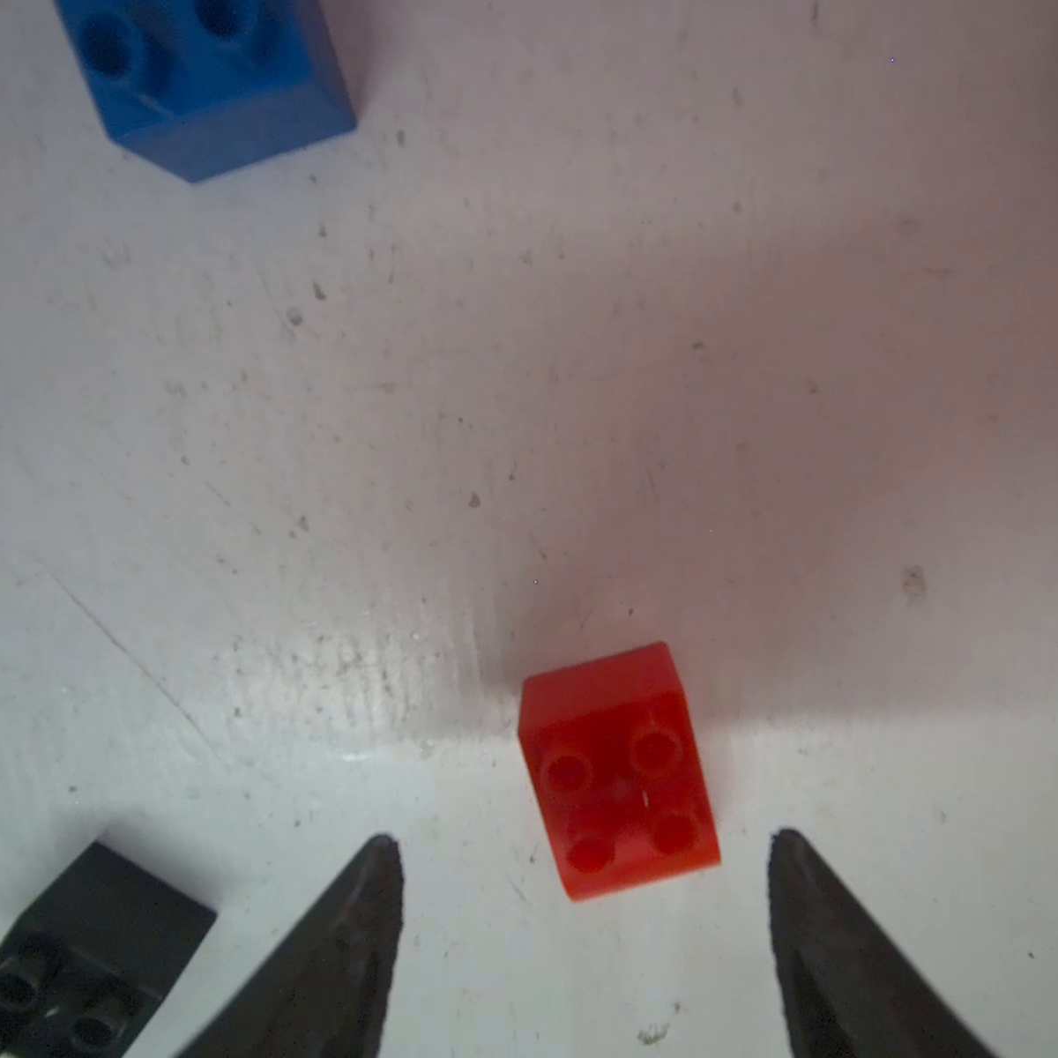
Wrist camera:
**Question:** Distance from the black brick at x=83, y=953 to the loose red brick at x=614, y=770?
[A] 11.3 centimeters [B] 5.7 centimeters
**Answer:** A

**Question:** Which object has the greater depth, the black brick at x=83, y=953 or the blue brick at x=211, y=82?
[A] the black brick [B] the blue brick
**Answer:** A

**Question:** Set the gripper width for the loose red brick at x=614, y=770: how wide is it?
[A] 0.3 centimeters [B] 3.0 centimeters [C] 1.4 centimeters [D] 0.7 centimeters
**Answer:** B

